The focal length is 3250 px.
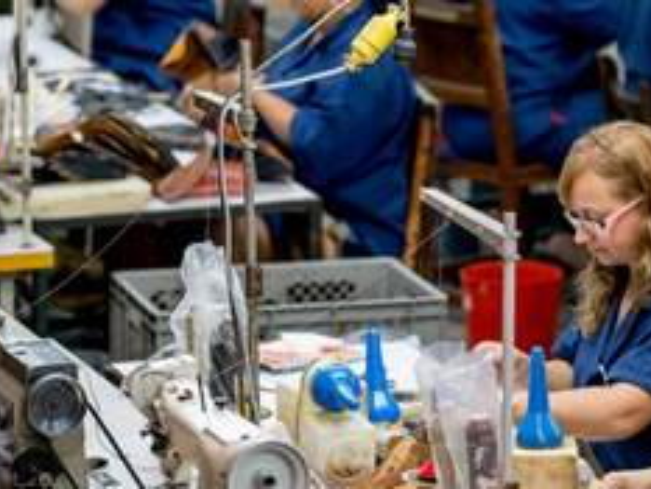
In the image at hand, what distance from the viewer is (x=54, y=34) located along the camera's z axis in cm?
773

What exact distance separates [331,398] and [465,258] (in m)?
3.49

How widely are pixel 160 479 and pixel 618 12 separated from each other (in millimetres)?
3150

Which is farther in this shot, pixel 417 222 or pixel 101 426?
pixel 417 222

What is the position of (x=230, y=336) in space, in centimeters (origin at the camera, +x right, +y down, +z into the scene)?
(-12, 12, 410)

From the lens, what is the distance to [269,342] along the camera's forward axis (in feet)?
16.5

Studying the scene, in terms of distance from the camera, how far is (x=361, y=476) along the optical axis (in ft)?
13.4

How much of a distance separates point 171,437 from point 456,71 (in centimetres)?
332

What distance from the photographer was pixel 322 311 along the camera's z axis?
18.3 ft

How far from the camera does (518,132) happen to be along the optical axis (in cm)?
717

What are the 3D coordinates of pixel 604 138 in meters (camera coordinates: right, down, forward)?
(0.38, -0.15, 4.44)

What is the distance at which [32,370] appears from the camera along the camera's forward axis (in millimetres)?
3864

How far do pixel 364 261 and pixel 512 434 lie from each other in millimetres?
2033

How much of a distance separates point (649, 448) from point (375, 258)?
5.44 feet

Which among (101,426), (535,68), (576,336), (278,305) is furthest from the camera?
(535,68)

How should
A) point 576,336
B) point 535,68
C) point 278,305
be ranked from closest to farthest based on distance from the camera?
point 576,336 < point 278,305 < point 535,68

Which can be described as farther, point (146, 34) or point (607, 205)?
point (146, 34)

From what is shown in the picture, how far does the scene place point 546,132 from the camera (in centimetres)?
716

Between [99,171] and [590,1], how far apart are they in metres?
1.50

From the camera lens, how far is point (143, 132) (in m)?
6.15

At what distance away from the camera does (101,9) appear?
7634 mm

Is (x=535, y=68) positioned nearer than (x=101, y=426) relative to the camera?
No

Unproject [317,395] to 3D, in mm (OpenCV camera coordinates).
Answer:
(-11, 190, 4102)
